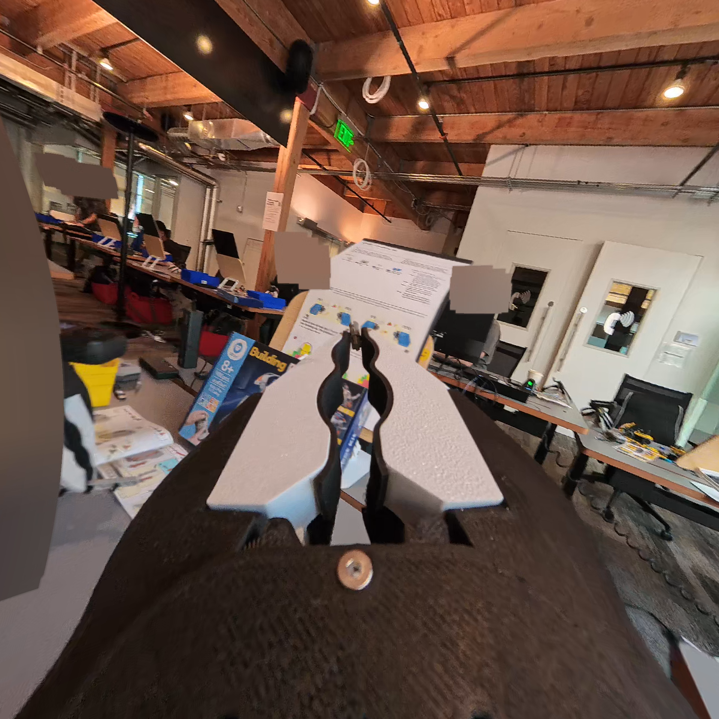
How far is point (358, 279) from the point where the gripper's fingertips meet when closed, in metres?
0.52

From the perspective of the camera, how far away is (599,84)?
280.8 centimetres

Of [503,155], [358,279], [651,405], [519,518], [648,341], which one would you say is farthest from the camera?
[503,155]

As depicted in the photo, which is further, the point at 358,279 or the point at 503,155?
the point at 503,155

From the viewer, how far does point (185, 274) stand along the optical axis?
2910 millimetres

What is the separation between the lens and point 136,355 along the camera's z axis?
267.8 cm

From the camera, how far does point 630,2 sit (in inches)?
79.30

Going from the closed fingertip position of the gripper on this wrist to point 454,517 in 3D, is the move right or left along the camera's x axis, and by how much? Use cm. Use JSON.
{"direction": "right", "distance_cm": 2.1}

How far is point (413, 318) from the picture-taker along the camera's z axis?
1.845 ft

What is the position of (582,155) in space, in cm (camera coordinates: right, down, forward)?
(272.4, -249.1, 368.5)

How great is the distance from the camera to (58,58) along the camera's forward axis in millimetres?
4746

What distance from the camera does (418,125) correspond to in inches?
157.83

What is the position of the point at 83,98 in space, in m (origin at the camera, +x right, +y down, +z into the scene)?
(-4.466, -4.230, 4.885)

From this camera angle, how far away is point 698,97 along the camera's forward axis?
8.732 feet

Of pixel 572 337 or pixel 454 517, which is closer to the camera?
pixel 454 517

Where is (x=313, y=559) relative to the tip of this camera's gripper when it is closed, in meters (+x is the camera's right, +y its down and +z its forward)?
(-0.006, 0.047, -0.102)

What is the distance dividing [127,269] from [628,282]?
19.090 ft

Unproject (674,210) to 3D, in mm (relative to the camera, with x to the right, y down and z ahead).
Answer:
(3460, -1632, 3308)

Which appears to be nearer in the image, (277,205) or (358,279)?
(358,279)

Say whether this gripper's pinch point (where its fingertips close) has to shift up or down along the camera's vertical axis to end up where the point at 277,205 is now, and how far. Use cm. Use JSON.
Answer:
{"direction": "up", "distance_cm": 185.3}

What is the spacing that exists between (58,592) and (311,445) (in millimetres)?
434

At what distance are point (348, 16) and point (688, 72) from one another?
2.95 m

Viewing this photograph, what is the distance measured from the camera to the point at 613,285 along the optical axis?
11.780ft

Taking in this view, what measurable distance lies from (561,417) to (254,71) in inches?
152.12

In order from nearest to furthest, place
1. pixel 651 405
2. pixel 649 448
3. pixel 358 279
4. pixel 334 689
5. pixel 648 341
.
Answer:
pixel 334 689 → pixel 358 279 → pixel 649 448 → pixel 651 405 → pixel 648 341

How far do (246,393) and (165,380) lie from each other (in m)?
0.42

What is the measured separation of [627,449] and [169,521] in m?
2.01
